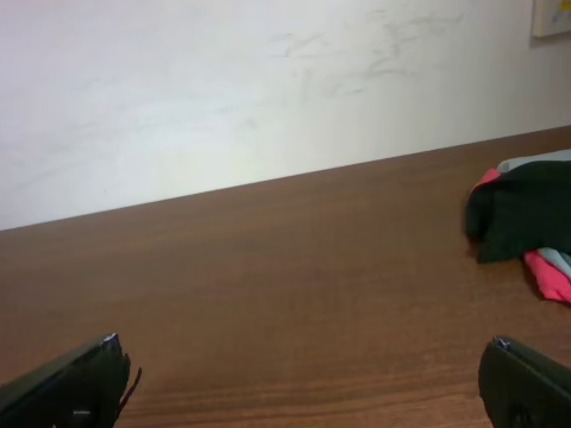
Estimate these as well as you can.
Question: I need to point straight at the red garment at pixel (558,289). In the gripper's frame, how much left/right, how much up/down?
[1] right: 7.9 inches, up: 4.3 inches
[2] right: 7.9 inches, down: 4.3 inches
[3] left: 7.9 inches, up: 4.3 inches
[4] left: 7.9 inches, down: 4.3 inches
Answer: [2]

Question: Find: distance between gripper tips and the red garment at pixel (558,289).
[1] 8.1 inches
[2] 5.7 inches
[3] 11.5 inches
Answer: [3]

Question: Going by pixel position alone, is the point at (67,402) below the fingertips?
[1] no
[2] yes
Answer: [2]

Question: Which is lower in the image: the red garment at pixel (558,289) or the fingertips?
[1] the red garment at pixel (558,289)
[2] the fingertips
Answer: [2]

